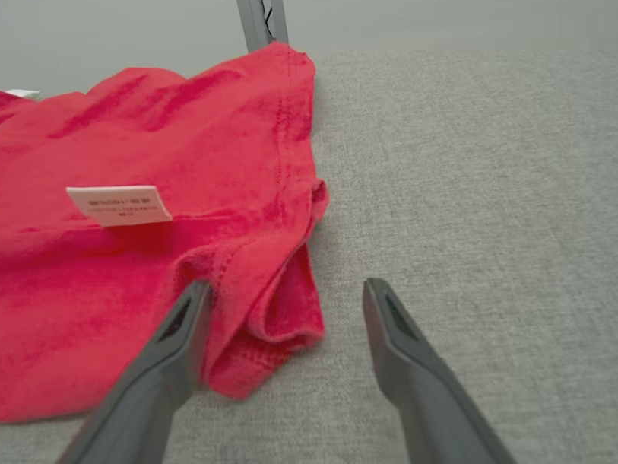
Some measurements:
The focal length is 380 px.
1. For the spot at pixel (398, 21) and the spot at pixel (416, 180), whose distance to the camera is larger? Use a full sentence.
Of the spot at pixel (398, 21) and the spot at pixel (416, 180), the camera is farther from the spot at pixel (398, 21).
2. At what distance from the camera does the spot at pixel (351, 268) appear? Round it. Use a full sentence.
Along the camera's viewing axis, the spot at pixel (351, 268) is 13 cm out.
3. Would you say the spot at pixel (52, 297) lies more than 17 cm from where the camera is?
nope
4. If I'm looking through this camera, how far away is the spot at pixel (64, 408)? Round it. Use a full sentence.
Seen from the camera, the spot at pixel (64, 408) lies at a depth of 11 cm.
